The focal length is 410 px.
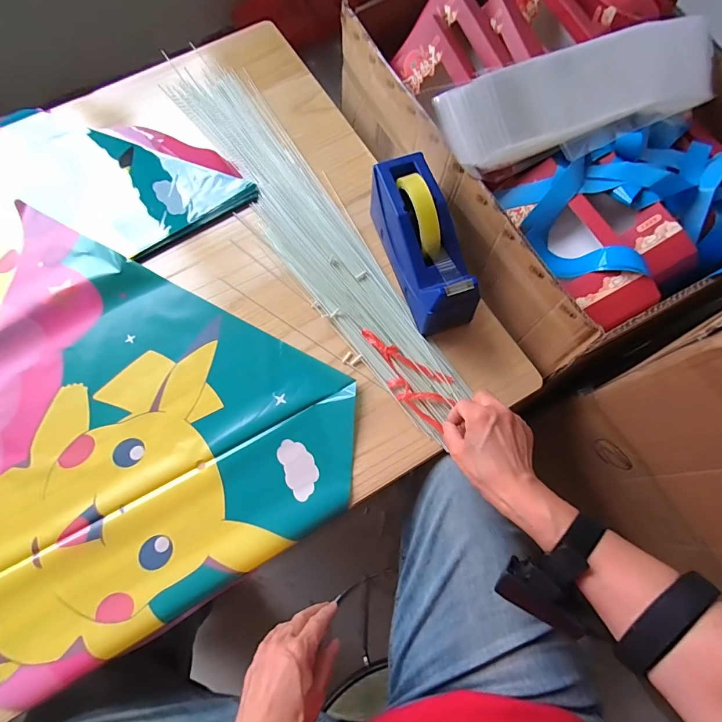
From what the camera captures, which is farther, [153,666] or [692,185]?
[153,666]

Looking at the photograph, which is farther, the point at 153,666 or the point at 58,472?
the point at 153,666

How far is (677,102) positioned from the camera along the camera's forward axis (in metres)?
0.52

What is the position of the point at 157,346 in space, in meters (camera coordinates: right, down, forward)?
(-0.264, -0.018, 0.537)

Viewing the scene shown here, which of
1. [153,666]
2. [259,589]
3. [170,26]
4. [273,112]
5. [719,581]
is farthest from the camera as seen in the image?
[170,26]

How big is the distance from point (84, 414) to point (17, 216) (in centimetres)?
32.2

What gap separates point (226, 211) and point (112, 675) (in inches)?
23.41

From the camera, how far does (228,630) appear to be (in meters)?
0.84

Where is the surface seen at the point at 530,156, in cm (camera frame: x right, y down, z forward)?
(20.3, -24.4, 49.5)

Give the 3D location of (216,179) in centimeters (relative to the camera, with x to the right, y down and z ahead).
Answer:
(-20.9, -26.4, 60.1)

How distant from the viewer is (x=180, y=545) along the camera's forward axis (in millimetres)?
462

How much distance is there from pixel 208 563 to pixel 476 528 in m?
0.29

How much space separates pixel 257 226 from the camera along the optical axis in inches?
23.08

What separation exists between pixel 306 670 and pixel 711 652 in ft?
0.99

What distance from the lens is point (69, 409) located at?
0.51 meters

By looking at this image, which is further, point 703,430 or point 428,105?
point 428,105

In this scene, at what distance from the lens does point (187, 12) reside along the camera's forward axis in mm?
1419

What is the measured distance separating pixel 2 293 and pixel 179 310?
0.23 meters

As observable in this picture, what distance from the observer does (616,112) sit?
18.72 inches

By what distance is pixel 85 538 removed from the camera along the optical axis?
18.01 inches

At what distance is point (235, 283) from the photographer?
1.839 ft

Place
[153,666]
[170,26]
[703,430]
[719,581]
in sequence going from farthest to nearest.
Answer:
[170,26]
[153,666]
[719,581]
[703,430]

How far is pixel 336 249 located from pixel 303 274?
58 mm
